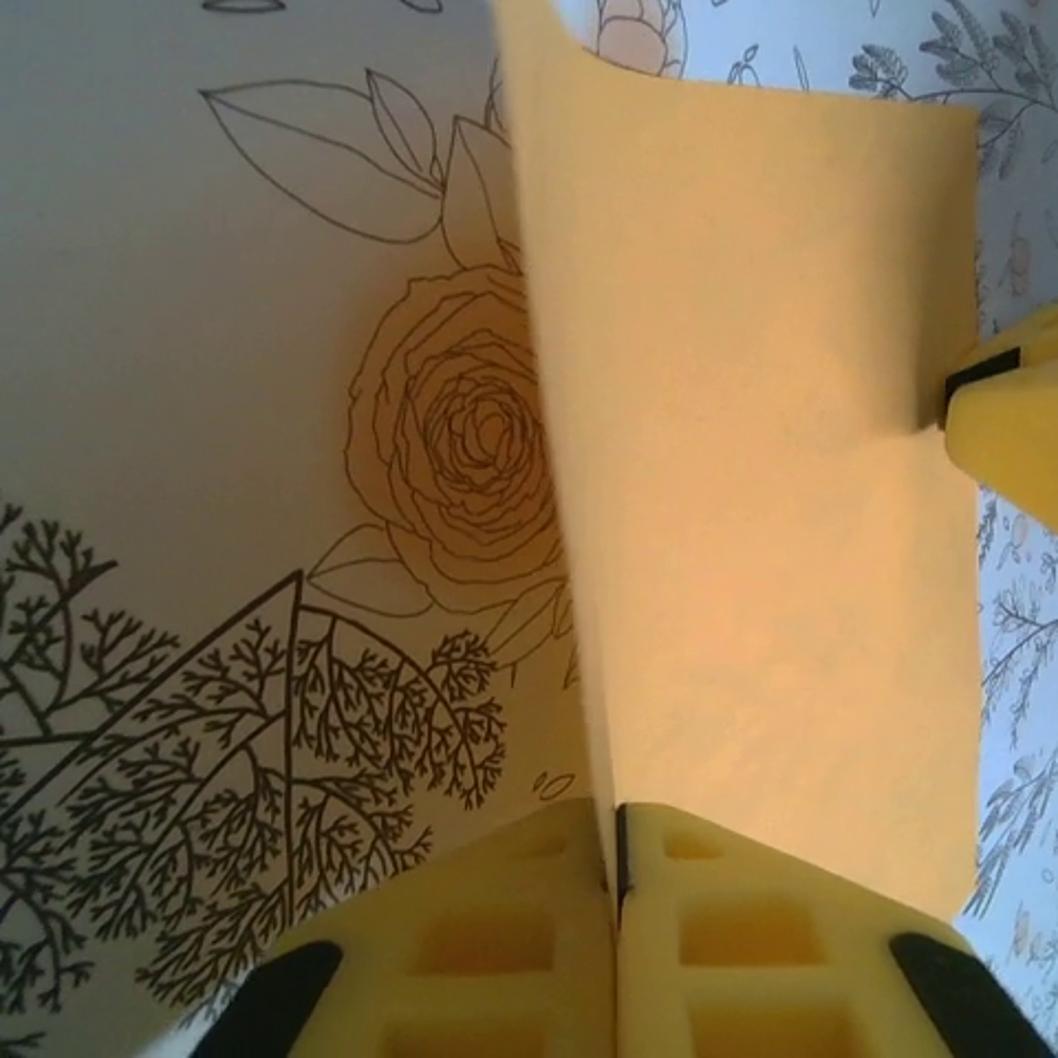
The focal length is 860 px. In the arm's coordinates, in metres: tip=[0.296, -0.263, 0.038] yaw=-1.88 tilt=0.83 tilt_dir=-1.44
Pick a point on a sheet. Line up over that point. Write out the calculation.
Sheet: at (768, 441)
Going straight down, the gripper lands at: (488, 784)
Gap right in the picture ≈ 0.058 m
Gap up in the picture ≈ 0.042 m
Picture right, in the arm's axes = (cos(yaw), sin(yaw)) = (cos(-1.88), sin(-1.88)) = (-0.304, -0.953)
Picture up, in the arm's axes = (-sin(yaw), cos(yaw)) = (0.953, -0.304)
Move = gap right * picture right + gap up * picture up = 0.058 * (-0.304, -0.953) + 0.042 * (0.953, -0.304) = (0.022, -0.068) m
Target = tip + move = (0.296, -0.263) + (0.022, -0.068) = (0.318, -0.331) m
Distance to move = sqrt(0.022^2 + (-0.068)^2) = 0.071 m
Lined up to begin with (within 0.02 m)? 0.071 >= 0.02, so no
